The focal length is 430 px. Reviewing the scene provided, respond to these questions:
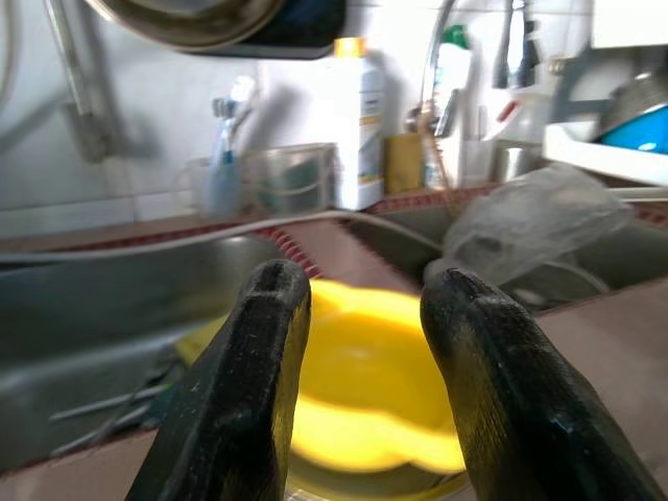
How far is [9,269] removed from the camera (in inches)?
18.22

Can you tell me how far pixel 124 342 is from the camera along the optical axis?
1.745ft

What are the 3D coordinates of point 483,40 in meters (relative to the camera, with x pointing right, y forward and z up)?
(0.242, 0.702, 0.346)

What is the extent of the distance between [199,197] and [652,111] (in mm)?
680

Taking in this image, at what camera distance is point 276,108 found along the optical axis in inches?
23.70

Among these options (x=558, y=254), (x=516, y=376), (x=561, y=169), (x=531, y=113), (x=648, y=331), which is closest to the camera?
(x=516, y=376)

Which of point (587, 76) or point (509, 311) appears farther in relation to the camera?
point (587, 76)

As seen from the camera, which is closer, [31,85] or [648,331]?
[648,331]

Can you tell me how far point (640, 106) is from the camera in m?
0.654

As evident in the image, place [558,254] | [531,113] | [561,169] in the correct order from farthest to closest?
1. [531,113]
2. [561,169]
3. [558,254]

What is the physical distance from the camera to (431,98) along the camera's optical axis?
657mm

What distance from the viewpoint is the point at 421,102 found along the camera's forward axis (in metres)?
0.672

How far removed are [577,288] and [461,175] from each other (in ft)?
0.806

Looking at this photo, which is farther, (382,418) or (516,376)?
(382,418)

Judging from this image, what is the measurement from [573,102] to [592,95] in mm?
63

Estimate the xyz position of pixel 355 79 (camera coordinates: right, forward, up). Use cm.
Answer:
(2.2, 53.8, 21.4)

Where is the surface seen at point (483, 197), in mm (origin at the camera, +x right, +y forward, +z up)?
(227, 660, 78)

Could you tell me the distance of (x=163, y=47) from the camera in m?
0.521

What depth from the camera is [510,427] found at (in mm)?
62

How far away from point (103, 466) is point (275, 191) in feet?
1.178

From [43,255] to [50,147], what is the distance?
0.445 ft

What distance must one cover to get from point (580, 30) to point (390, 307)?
78.0 centimetres

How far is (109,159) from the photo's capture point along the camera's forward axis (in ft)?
1.764
